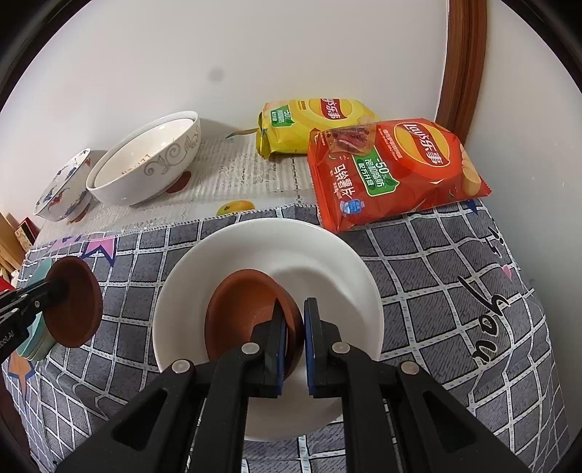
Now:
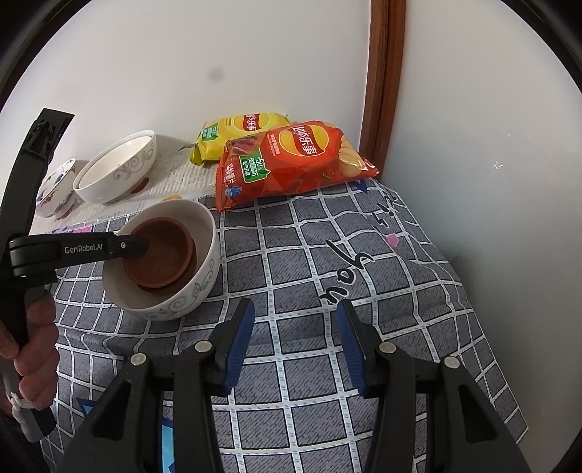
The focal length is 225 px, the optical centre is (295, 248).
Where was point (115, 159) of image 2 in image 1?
[144, 147]
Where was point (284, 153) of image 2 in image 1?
[408, 158]
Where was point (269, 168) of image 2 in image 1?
[397, 178]
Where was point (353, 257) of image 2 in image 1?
[489, 300]
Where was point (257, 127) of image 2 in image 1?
[342, 116]
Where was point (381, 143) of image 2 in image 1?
hidden
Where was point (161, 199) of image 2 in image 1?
[221, 205]
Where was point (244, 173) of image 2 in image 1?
[365, 180]
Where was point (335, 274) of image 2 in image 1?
[478, 322]
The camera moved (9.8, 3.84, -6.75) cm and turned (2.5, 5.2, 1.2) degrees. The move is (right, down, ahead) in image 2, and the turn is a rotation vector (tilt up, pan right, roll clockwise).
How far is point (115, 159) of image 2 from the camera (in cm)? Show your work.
Same point in image 1: (144, 147)
Lens distortion: too large to triangulate
Estimated depth ≈ 34.9 cm
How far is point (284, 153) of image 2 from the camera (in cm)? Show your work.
Same point in image 1: (408, 158)
Lens distortion: too large to triangulate
Estimated depth ≈ 25.5 cm
